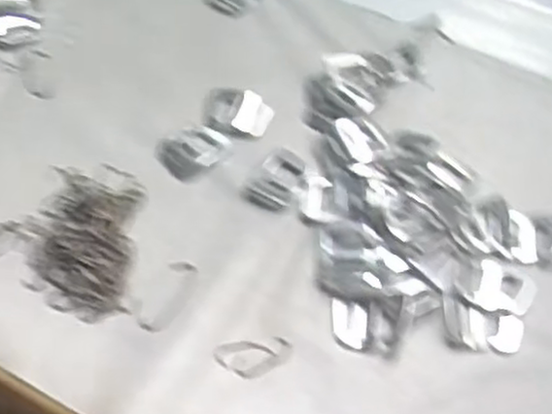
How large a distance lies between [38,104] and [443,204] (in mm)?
297

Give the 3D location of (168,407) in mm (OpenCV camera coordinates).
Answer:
(-60, 112, 413)

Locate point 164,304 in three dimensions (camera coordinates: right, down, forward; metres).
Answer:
(-0.067, 0.059, 0.445)

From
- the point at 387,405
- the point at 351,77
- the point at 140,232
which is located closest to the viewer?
the point at 387,405

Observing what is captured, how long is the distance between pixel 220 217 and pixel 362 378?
0.449 ft

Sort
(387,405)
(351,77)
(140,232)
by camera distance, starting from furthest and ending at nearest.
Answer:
(351,77), (140,232), (387,405)

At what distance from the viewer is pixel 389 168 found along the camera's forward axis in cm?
49.4

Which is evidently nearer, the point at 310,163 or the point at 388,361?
the point at 388,361

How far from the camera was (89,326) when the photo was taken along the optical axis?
44.1 cm

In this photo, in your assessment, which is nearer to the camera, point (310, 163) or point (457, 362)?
point (457, 362)

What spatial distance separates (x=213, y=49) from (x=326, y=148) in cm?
12.5

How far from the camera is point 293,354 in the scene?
43.2cm

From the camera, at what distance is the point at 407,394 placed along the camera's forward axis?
0.421m

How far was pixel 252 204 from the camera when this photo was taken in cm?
48.2

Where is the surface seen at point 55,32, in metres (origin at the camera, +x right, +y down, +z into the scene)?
(-0.172, -0.137, 0.567)

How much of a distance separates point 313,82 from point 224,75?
0.216ft

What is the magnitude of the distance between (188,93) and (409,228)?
18.9 centimetres

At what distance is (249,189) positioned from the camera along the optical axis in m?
0.488

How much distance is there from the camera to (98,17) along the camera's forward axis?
575 mm

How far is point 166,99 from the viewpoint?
528 mm

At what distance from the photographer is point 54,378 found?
42.0cm

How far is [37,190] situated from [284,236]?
0.169 meters
